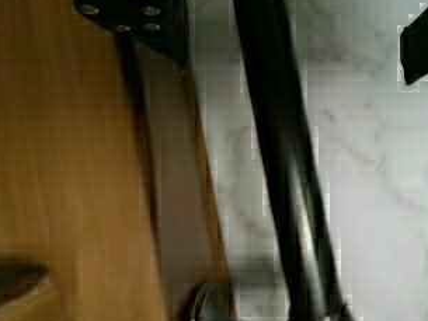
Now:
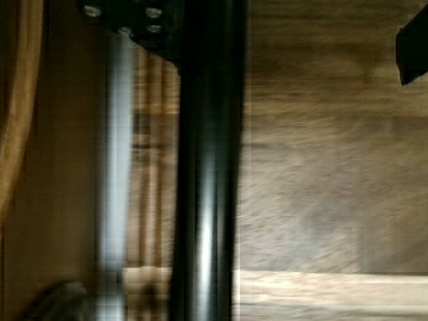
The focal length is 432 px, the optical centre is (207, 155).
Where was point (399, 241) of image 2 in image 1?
out of view
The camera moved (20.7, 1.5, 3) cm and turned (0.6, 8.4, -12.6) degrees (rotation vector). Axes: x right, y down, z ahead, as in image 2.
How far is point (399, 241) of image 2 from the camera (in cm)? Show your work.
In image 1: out of view, so can't triangulate
Depth ≈ 20.2 cm
